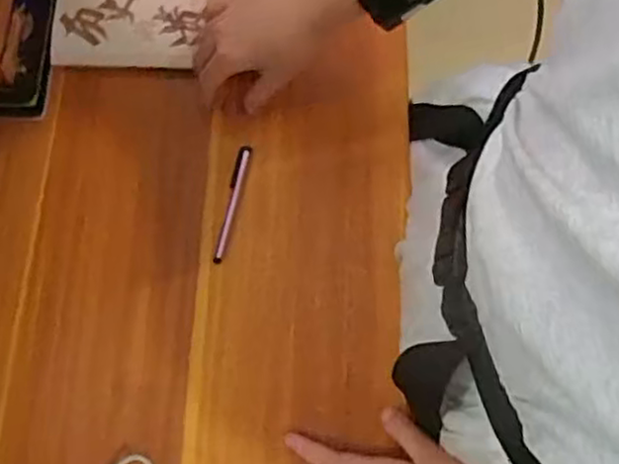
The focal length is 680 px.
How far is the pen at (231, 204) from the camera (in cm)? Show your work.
Edges: (247, 145), (217, 264)
True size parallel to the image plane ≈ 10.1 cm
Apparent size = √((247 - 217)² + (264 - 145)²) = 123 px
Distance = focal length · true size / apparent size = 680 · 10.1 / 123 = 55.8 cm
